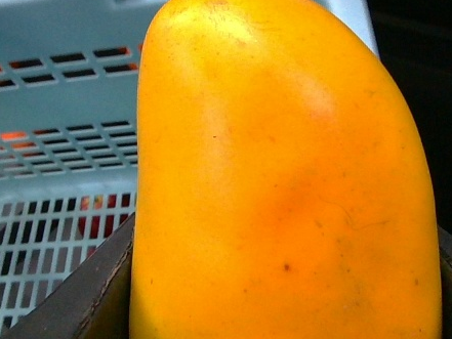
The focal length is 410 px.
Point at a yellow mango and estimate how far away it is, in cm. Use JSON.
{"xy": [287, 244], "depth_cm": 6.4}
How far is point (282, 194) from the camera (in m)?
0.065
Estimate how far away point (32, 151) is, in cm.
34.6
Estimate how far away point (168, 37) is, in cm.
7.7
